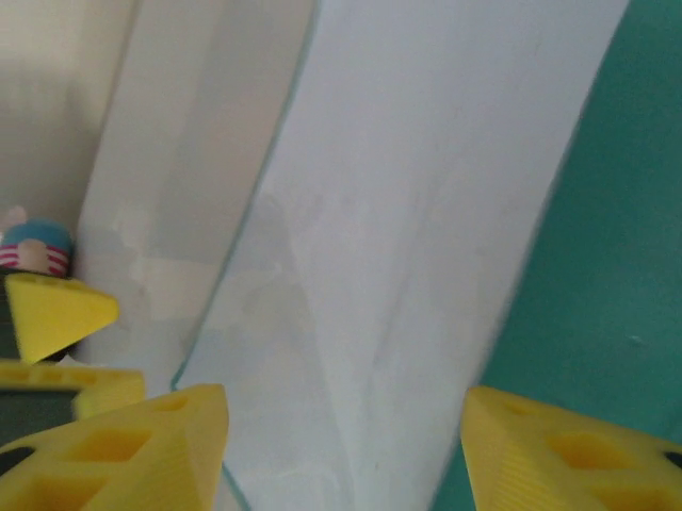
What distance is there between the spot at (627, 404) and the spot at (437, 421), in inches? 2.7 inches
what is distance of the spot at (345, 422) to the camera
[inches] 8.0 inches
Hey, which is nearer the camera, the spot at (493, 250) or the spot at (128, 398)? the spot at (493, 250)
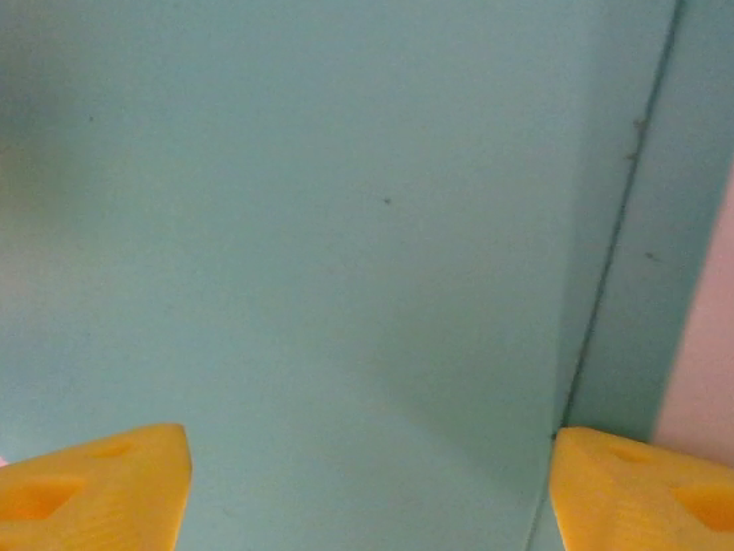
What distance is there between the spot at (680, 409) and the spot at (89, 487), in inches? 3.4 inches
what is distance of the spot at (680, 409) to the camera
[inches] 3.2 inches
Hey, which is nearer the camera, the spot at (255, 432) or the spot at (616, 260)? the spot at (616, 260)
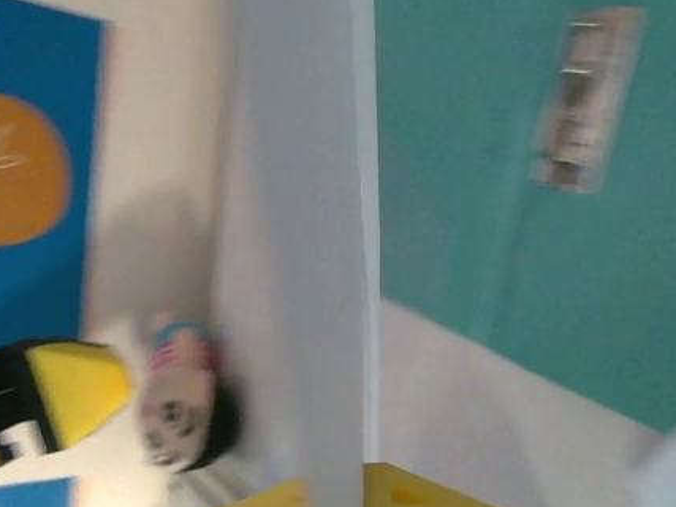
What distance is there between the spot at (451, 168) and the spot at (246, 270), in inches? 12.6 inches
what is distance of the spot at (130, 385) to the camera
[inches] 13.2 inches
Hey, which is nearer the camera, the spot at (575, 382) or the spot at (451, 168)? the spot at (575, 382)
